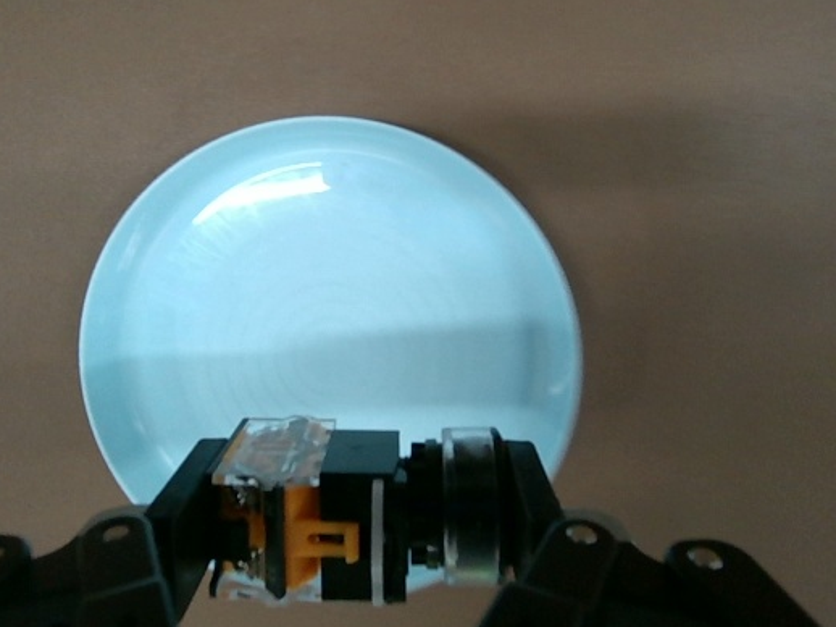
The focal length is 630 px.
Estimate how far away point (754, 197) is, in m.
0.237
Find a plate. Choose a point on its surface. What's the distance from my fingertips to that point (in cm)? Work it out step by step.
Where the fingertips would meet: pixel (364, 487), depth ≈ 16.4 cm
Plate: pixel (321, 267), depth ≈ 23.7 cm
Forward = object depth − fingertip depth = 23.7 − 16.4 = 7.3 cm
Right of the fingertips ≈ -2.1 cm
Down from the fingertips ≈ -5.6 cm
Straight-line distance = √(forward² + right² + down²) = √(7.3² + (-2.1)² + (-5.6)²) = 9.4 cm
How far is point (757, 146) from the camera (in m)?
0.234
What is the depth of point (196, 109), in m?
0.236
